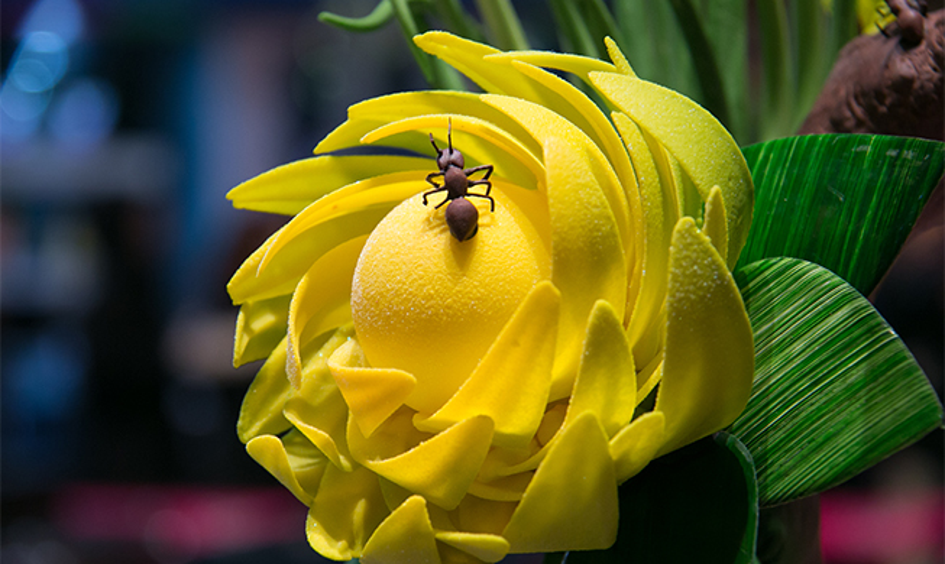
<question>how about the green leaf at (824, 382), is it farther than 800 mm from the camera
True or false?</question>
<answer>False.</answer>
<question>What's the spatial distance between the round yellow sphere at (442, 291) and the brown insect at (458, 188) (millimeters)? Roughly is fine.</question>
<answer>33</answer>
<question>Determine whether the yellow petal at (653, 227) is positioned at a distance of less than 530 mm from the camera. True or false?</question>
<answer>True.</answer>
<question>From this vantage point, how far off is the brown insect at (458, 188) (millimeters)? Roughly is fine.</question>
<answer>317</answer>
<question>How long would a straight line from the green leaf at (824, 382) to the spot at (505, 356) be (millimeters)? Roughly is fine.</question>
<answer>94</answer>
